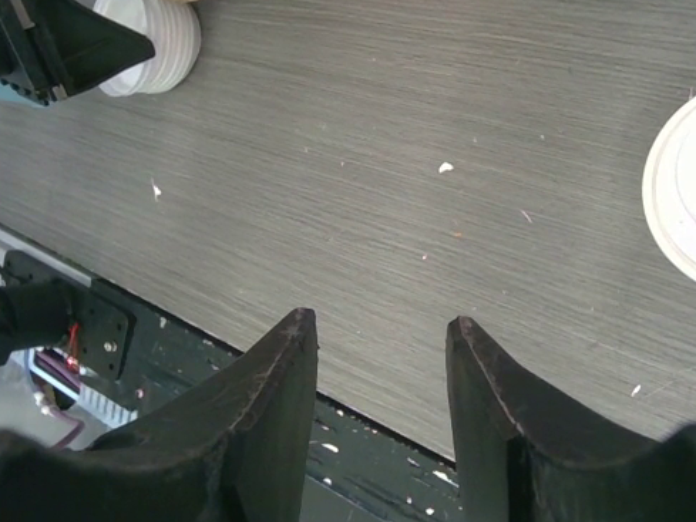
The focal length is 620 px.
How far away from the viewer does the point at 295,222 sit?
486 millimeters from the camera.

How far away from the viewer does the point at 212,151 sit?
527 millimeters from the camera.

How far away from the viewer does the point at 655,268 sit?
349 millimeters from the camera.

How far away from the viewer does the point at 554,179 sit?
377 millimeters from the camera.

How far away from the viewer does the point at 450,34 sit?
407 millimeters from the camera.

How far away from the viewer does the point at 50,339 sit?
600 millimeters from the camera.

